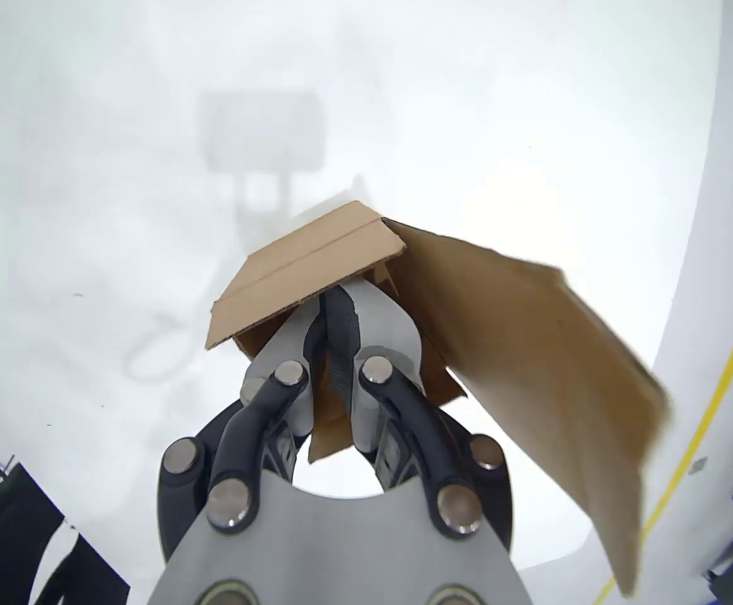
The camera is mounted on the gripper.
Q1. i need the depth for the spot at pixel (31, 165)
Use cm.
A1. Somewhere near 15.5 centimeters.

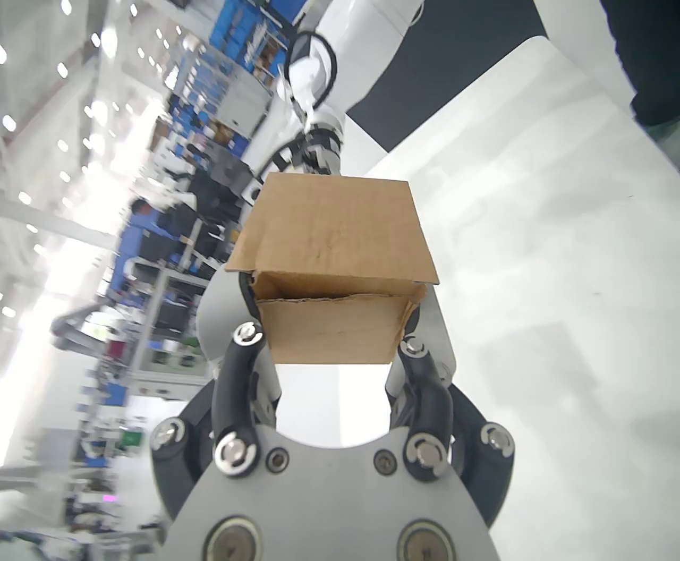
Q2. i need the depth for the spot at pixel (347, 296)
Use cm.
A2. Somewhere near 10.4 centimeters.

